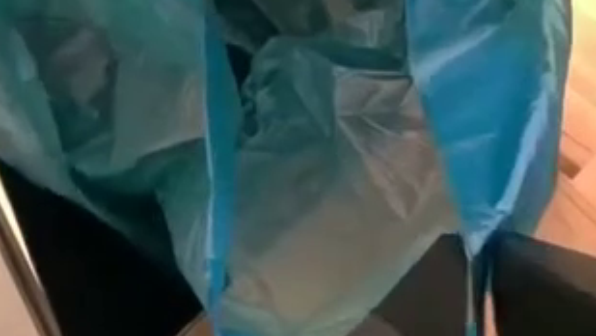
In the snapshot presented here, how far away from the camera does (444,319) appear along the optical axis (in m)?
0.067

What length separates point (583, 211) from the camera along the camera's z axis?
0.352 m

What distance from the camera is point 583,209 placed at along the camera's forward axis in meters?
0.351

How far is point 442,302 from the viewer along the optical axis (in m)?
0.072
